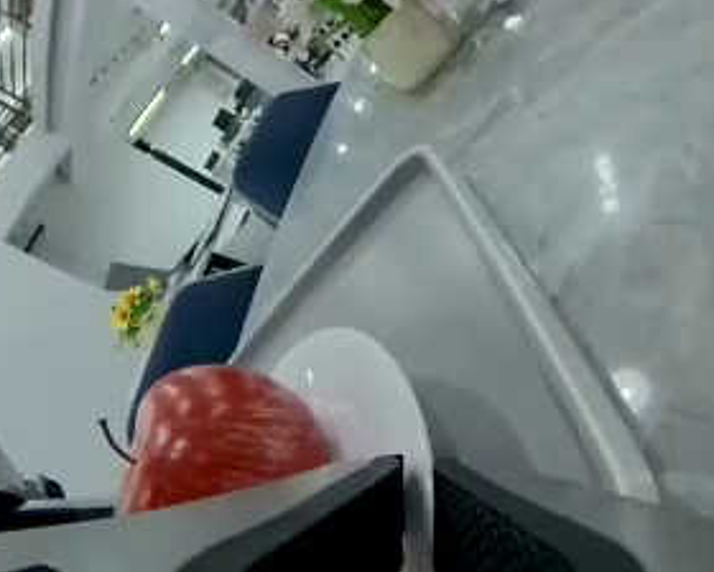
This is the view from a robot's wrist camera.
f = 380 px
[request] Tell me how far it is between the spot at 427,6 and the spot at 276,77. I need it in millimetres.
[reply] 2838mm
[request] What's the camera's distance to the spot at 325,269? I need it in millimetres.
[reply] 311mm
[request] Distance of the spot at 116,146 from camera < 8000mm?
[reply] yes
[request] Give the depth of the spot at 276,77 relative to the camera. I need it in millimetres.
[reply] 2713mm
[request] Length of the straight line joining the spot at 590,358 and the spot at 116,146? I need it in millimetres.
[reply] 6145mm
[request] Quick one: depth of the spot at 590,358? I need it in millimetres.
[reply] 131mm
[request] Which has more distance from the camera: the spot at 422,233 or the spot at 228,154?
[reply] the spot at 228,154
